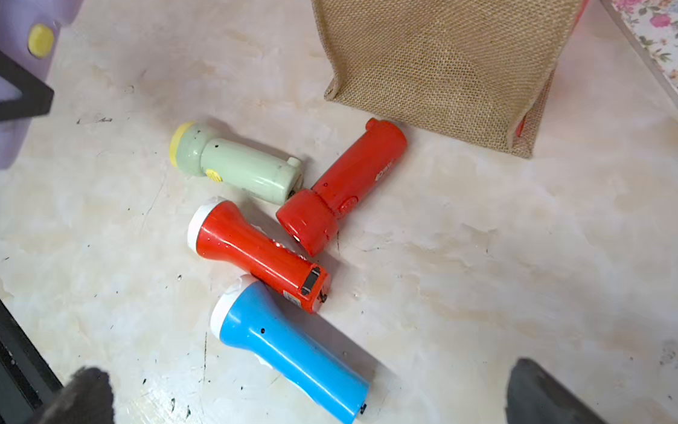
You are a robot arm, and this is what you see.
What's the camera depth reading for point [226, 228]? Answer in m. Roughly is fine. roughly 0.32 meters
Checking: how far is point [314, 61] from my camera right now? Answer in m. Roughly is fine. roughly 0.42 meters
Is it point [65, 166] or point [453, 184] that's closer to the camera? point [453, 184]
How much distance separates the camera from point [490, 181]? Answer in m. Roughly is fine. roughly 0.35 meters
